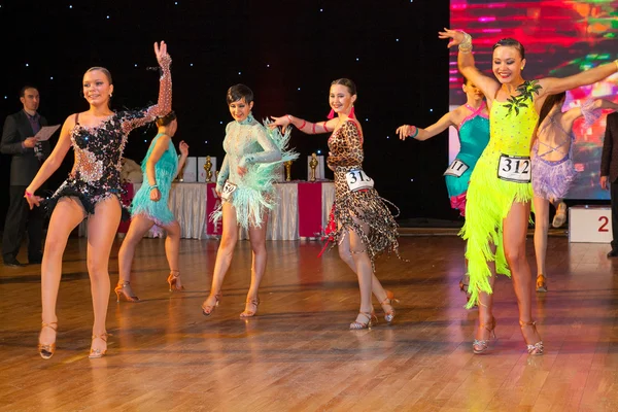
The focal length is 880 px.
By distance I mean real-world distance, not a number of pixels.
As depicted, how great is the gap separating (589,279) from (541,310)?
5.15 feet

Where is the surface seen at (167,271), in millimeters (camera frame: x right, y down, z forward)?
(-1243, 574, 7707)

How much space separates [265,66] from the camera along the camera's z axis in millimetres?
12164

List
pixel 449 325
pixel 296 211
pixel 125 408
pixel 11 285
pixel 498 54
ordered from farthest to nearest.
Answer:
pixel 296 211
pixel 11 285
pixel 449 325
pixel 498 54
pixel 125 408

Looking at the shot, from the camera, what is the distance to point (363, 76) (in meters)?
11.8

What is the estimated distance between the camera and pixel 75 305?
19.6 feet

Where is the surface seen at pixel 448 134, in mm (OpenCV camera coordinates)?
(1856, -952, 11680)

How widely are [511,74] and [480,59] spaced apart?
6947mm

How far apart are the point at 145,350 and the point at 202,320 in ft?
2.76

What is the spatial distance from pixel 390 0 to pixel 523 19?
1783 mm

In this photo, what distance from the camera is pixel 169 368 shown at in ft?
13.9

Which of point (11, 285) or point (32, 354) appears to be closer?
point (32, 354)

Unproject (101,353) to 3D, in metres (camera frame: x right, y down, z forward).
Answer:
(-1.05, 0.75, 4.46)

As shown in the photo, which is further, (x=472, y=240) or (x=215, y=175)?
(x=215, y=175)

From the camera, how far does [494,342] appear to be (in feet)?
15.5

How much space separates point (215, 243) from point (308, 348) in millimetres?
5620

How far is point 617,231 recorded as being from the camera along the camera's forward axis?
28.5 ft

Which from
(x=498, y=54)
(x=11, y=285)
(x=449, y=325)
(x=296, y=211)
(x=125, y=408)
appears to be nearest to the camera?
(x=125, y=408)

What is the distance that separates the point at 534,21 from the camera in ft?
35.8

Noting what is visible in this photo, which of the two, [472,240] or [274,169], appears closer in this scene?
[472,240]

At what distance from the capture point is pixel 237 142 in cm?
552

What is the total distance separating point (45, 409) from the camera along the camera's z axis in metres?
3.56

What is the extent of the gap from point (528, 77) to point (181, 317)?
22.3 ft
